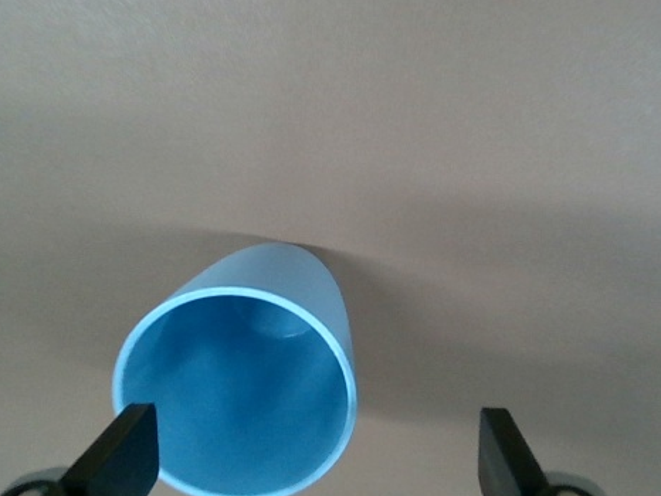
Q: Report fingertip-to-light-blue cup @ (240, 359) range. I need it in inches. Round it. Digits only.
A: 4
